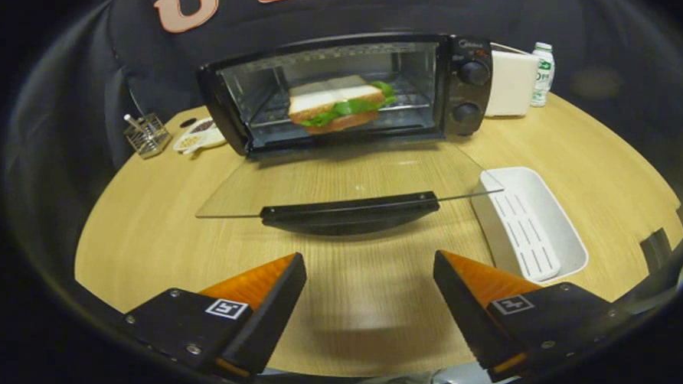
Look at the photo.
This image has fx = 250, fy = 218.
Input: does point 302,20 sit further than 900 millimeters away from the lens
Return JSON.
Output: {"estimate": false}
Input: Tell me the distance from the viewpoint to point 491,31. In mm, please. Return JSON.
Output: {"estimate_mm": 548}
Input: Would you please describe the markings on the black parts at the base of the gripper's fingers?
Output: Each one has a square black-and-white marker that looks like a printed tag.
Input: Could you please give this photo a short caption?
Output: Sandwich in an open toaster oven
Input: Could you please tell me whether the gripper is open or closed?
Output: The gripper is open, with a wide gap between its two fingers.
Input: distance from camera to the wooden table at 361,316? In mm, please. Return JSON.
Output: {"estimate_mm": 191}
